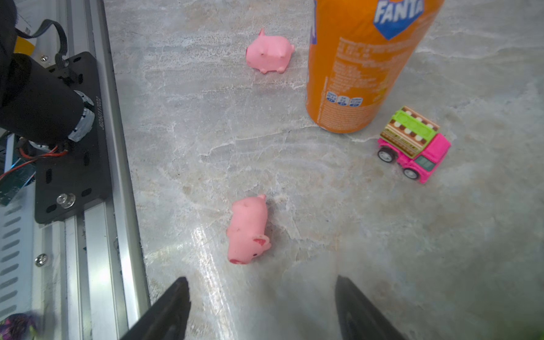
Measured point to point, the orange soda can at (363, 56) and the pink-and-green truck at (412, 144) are 7.5 centimetres apart.
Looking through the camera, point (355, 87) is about 13.6 centimetres away.
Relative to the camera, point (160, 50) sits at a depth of 25.6 centimetres.
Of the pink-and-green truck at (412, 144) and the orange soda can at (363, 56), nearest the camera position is the orange soda can.
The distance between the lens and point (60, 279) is 16.9 centimetres.
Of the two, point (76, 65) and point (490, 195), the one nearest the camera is point (490, 195).
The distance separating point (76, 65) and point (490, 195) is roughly 44.2 centimetres.
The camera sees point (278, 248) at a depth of 16.6 centimetres.
